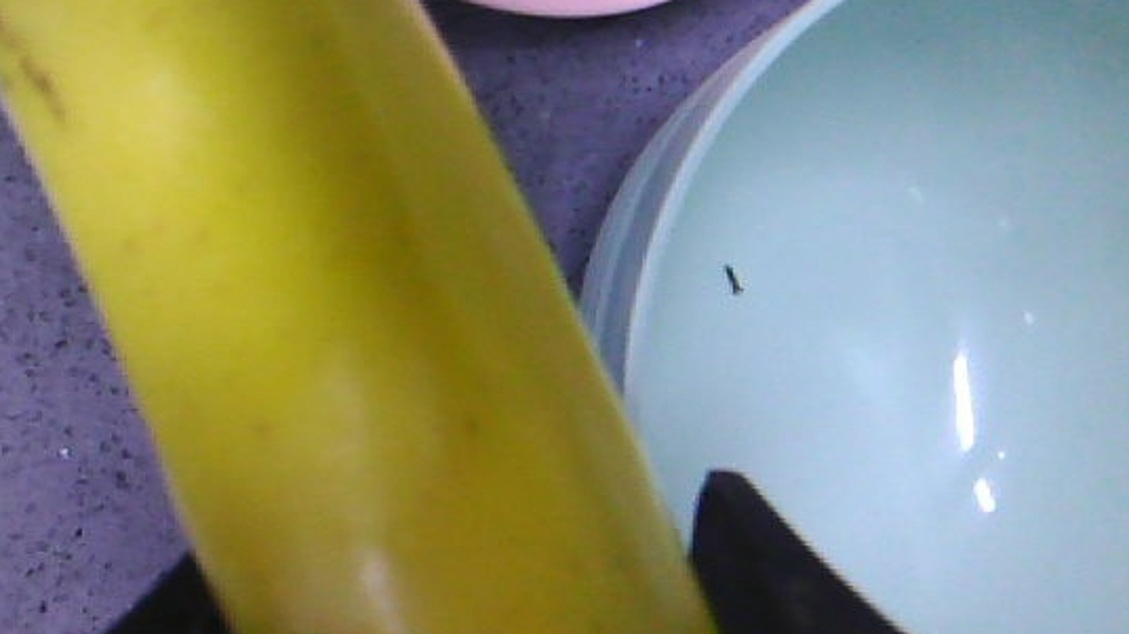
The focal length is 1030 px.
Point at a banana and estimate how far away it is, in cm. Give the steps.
Pixel: (426, 519)
Edge pixels: (126, 368), (519, 194)
Apparent size = √((519 − 126)² + (368 − 194)²) = 430 px
Real size ≈ 3.6 cm
Distance = focal length × real size / apparent size = 1030 × 3.6 / 430 = 8.6 cm
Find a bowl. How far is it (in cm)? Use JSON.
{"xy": [860, 291], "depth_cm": 31.8}
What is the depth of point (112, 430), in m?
0.258
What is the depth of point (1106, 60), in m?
0.255
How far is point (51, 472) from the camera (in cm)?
25.4
